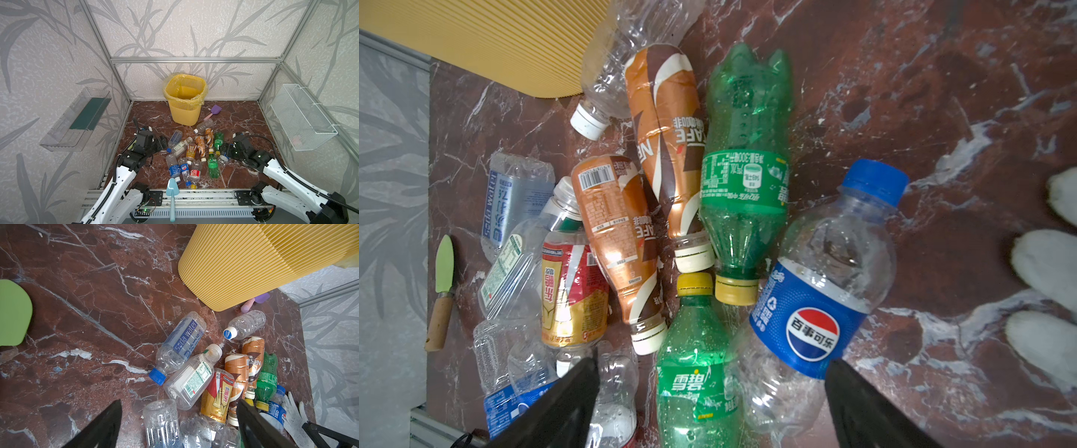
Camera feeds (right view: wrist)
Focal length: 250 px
Operator: Need to know: does aligning with the blue-labelled cola bottle at pixel (x=817, y=296) require a leftward move of the jaws? Return a boolean.
Robot: False
Operator: I want to point straight at the green bottle at pixel (x=693, y=372). In my camera view, up or down?
Robot: down
Operator: Camera-to-blue-labelled cola bottle at pixel (x=817, y=296) range? Report lengths in cm.
Robot: 13.2
Operator: How far across, left or right, is the green bottle at pixel (x=693, y=372) from the jaws? Report lengths in cm.
Robot: left by 0.9
Operator: Compute the distance along the gripper's forward axis from the finger tips to the green bottle at pixel (x=693, y=372). Report lengths in cm.
Robot: 5.1
